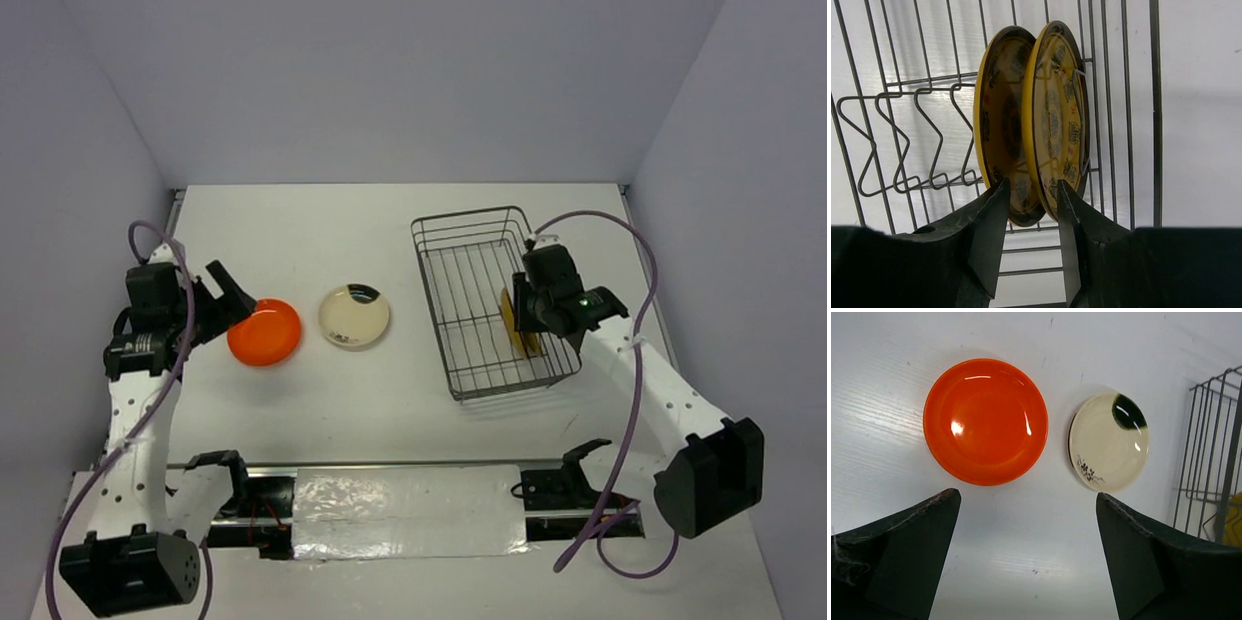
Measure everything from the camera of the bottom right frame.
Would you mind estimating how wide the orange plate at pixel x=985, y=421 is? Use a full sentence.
The breadth of the orange plate at pixel x=985, y=421 is about 15.3 cm.

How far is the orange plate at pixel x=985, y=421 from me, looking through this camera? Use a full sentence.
Along the camera's viewing axis, the orange plate at pixel x=985, y=421 is 31.5 cm out.

